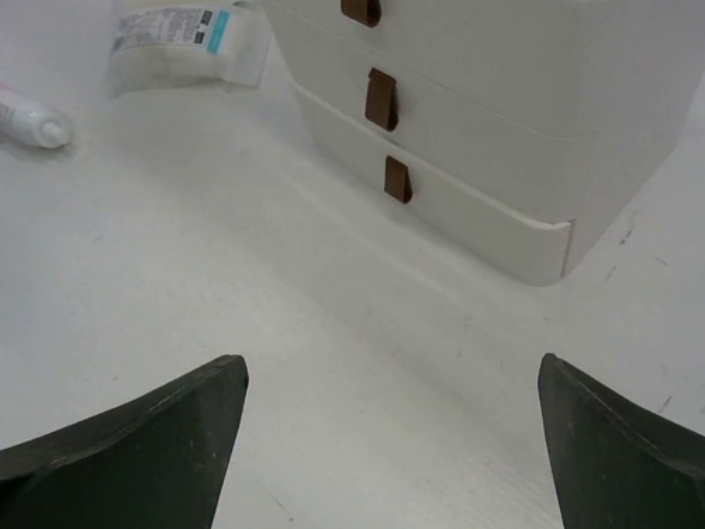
Prompt: If this photo were printed and then turned round through a full circle, which side would the drawer at [538, 173] be on, right or left?
Response: right

Prompt: Splitting the image down the middle and listing items per half, on which half's list, right or left, does the drawer at [538, 173] appear?
Response: right

